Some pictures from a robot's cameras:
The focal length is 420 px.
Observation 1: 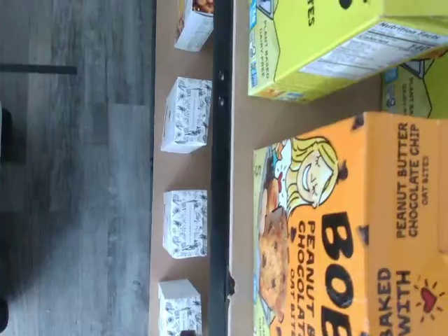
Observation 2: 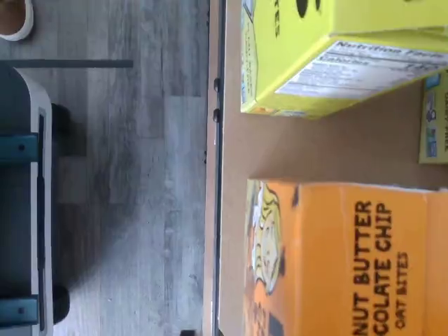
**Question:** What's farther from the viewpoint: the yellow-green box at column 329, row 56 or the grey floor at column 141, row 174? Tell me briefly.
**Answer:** The grey floor is further away.

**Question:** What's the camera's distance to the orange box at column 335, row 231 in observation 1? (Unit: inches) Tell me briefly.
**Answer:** Estimated at 7.4 inches.

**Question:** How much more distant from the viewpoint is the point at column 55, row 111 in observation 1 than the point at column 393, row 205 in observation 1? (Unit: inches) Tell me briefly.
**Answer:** Roughly 31.6 inches.

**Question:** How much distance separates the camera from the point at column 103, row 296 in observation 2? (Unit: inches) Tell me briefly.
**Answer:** It's about 38.4 inches away.

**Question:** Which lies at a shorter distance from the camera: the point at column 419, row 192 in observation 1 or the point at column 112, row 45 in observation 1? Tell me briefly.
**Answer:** It's the point at column 419, row 192 in observation 1.

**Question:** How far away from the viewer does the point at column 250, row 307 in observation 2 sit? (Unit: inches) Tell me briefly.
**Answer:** 7.8 inches.

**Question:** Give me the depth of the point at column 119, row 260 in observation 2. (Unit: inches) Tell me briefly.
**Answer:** It's about 38.6 inches away.

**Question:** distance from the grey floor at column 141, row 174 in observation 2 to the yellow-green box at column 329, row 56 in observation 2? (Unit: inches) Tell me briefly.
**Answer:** Somewhere around 35.0 inches.

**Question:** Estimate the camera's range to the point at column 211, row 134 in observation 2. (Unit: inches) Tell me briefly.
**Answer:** Estimated at 36.7 inches.

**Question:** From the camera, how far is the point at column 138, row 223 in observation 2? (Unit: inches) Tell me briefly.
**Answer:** Around 38.8 inches.

